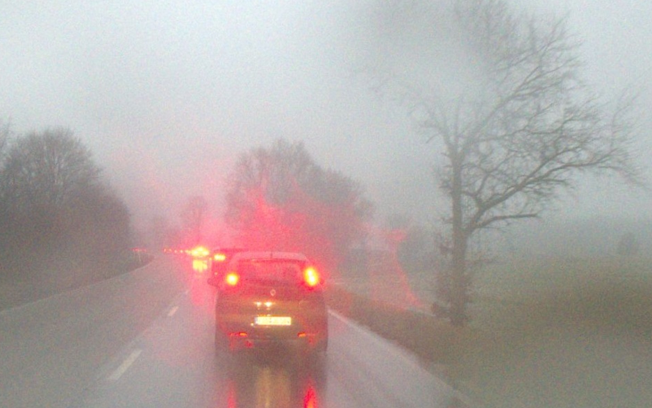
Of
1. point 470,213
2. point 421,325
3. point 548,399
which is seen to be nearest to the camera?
point 548,399

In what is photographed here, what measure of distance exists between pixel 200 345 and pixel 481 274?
17946 millimetres

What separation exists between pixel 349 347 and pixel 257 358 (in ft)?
4.21

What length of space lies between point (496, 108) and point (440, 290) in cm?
586

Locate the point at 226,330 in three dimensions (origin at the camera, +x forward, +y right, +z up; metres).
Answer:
(15.35, -1.36, -1.66)

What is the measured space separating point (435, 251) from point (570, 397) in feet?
70.6

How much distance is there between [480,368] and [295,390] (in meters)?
2.81

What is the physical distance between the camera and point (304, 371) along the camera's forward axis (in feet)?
50.4

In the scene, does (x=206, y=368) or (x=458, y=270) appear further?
(x=458, y=270)

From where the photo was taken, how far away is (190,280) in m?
42.1

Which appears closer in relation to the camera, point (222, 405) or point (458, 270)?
point (222, 405)

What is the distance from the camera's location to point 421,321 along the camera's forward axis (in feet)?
69.5

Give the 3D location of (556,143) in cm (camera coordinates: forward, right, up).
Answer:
(3270, 663, 164)

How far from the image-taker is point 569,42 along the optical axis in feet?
105

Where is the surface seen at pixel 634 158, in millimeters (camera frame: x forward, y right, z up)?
(31754, 8597, 1204)

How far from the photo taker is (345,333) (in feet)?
50.8

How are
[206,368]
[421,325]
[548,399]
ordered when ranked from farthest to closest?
[421,325] → [206,368] → [548,399]

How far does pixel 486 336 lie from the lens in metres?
16.3

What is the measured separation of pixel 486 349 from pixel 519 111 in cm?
1489

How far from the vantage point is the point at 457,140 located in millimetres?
31500

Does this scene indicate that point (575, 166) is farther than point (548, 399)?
Yes

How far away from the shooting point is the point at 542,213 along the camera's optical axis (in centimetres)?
3221

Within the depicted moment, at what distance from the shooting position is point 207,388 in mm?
15257
